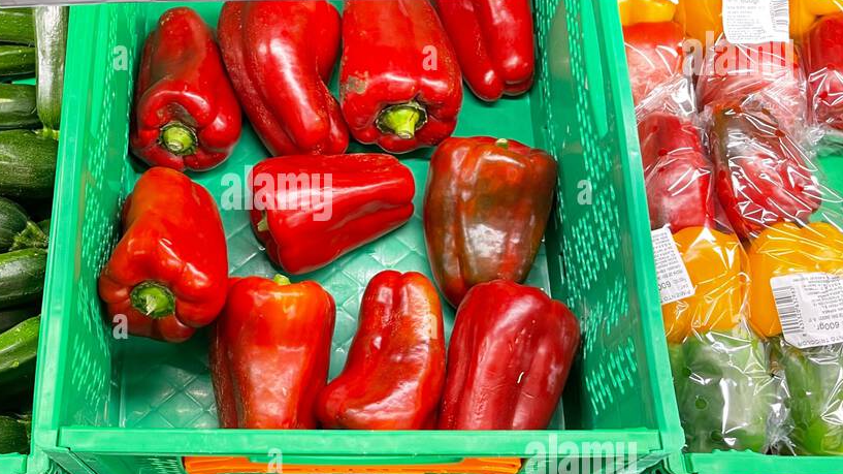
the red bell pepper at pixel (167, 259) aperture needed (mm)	80
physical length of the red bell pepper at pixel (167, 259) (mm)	113
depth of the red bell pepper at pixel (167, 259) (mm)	840
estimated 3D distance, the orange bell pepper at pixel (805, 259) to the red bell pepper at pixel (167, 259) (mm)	430
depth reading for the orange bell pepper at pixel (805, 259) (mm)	855
